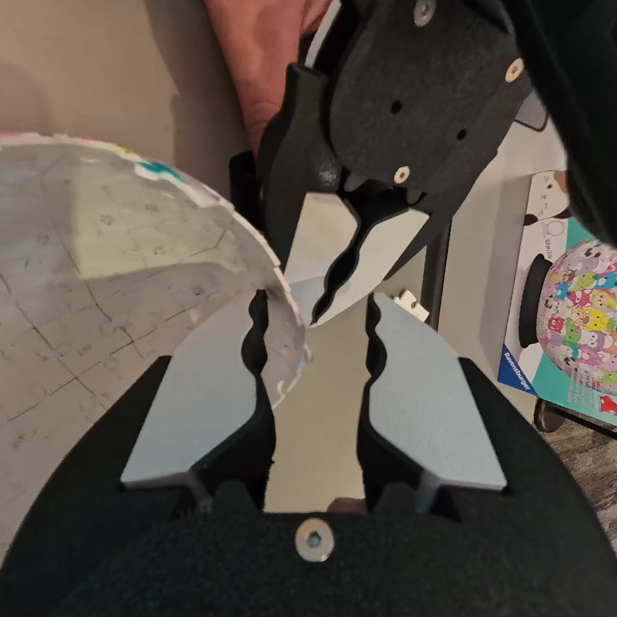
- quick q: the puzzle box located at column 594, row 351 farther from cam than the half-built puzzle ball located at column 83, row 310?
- yes
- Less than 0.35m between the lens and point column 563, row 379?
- yes
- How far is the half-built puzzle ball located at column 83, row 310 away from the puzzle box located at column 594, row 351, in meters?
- That's roughly 0.331m.
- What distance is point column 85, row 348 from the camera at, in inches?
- 6.0in from the camera.
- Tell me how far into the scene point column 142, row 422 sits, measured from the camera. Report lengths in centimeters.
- The camera is 7.2cm from point column 142, row 422.
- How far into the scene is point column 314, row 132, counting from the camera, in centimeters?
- Looks like 9.6cm.
